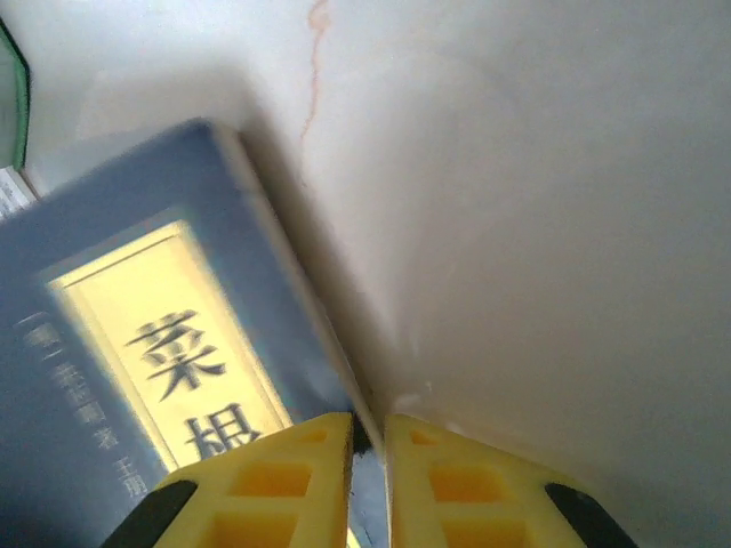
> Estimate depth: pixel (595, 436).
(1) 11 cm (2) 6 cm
(2)
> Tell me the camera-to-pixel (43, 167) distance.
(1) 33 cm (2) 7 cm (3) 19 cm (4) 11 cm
(3)
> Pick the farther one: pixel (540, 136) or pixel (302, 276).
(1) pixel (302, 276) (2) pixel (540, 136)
(1)
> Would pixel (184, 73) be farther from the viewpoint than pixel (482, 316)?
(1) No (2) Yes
(2)
